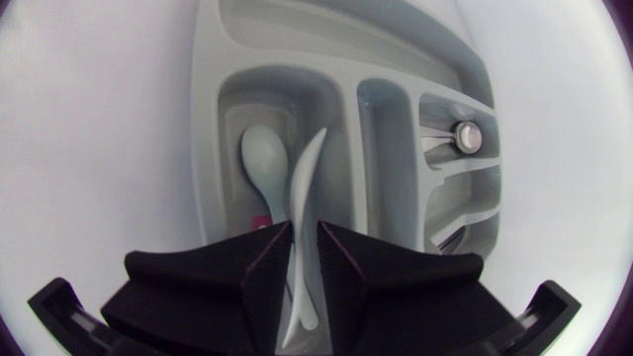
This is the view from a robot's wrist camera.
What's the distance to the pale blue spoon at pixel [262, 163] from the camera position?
around 11.0 cm
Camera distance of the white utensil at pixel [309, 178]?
around 10.5 cm
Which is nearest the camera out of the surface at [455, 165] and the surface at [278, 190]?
the surface at [278, 190]
